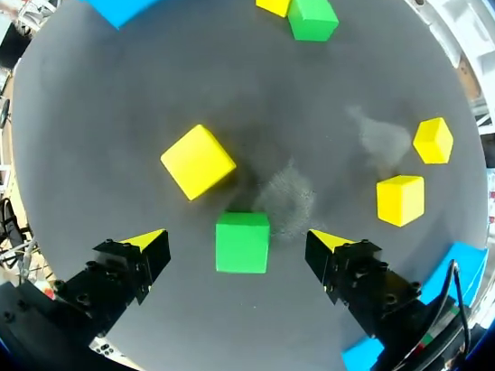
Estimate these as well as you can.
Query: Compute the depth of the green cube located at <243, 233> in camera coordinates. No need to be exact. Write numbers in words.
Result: ten centimetres
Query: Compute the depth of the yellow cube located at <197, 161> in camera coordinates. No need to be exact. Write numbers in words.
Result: ten centimetres
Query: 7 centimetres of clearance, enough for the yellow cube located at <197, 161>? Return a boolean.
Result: true
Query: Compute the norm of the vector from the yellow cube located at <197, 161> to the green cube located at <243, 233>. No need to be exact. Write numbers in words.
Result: four centimetres
